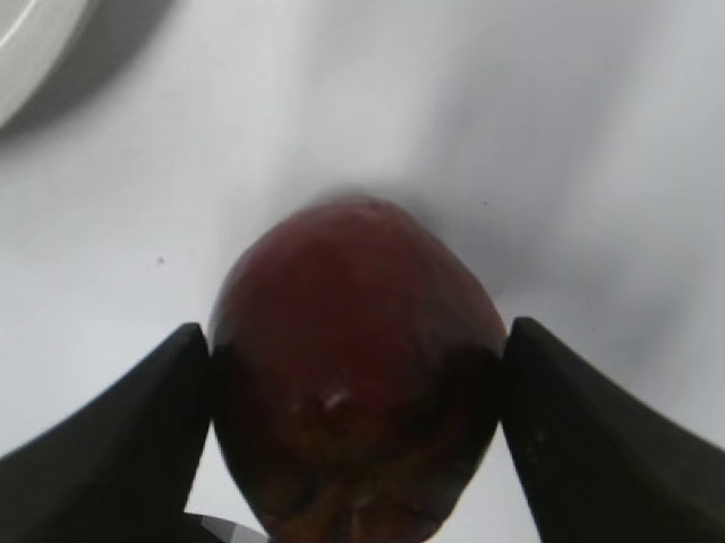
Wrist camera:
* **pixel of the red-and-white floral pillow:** Not found
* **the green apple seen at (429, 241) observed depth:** No green apple visible
